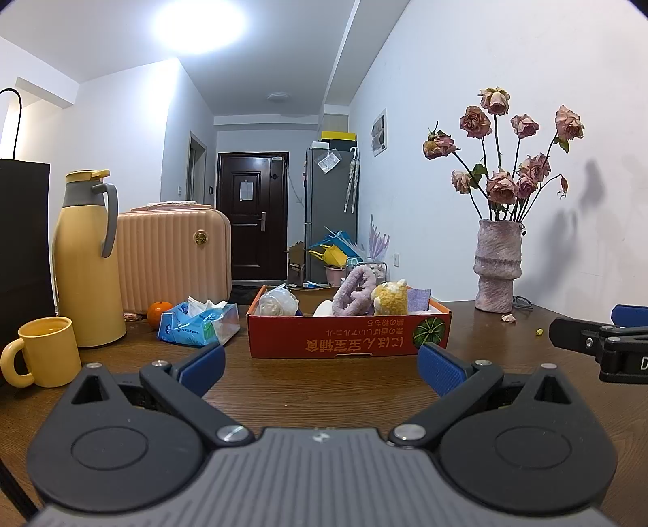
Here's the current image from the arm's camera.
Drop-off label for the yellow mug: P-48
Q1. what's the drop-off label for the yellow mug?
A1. The yellow mug's drop-off label is P-48.

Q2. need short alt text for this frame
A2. A gripper faces a wooden table with household items, with a dark door and a fridge in the background.

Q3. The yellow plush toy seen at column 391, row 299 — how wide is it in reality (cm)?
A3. 6

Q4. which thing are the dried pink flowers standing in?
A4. The dried pink flowers are in a pinkish ribbed vase.

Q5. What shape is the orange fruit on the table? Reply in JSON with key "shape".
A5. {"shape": "round"}

